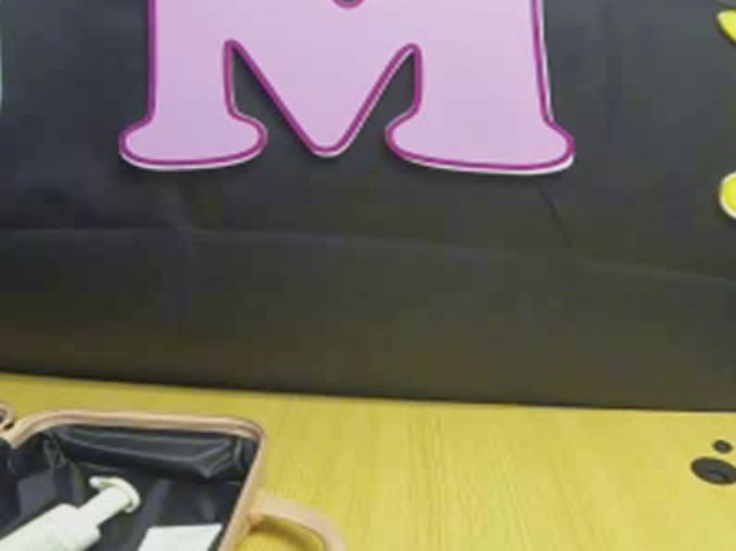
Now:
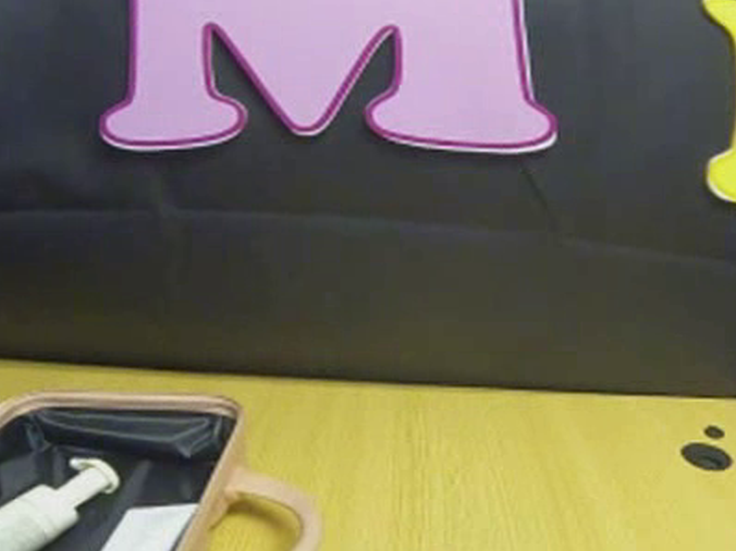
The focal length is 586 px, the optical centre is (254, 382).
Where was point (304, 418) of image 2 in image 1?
[322, 438]
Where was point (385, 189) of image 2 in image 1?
[404, 209]
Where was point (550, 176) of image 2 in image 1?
[566, 196]
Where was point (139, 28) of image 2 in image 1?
[159, 44]
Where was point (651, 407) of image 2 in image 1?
[661, 422]
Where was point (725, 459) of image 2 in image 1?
[733, 473]
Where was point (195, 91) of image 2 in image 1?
[215, 109]
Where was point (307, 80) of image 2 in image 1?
[328, 99]
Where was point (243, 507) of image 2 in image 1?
[266, 528]
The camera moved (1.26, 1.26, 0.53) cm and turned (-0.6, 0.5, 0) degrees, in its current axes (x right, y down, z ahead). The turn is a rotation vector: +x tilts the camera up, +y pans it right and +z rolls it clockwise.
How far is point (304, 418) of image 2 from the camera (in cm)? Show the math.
In image 1: (322, 438)
Lens distortion: too large to triangulate
Depth by eye ≈ 56.4 cm
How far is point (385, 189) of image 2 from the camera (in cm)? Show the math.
In image 1: (404, 209)
Lens distortion: too large to triangulate
Depth by eye ≈ 46.0 cm
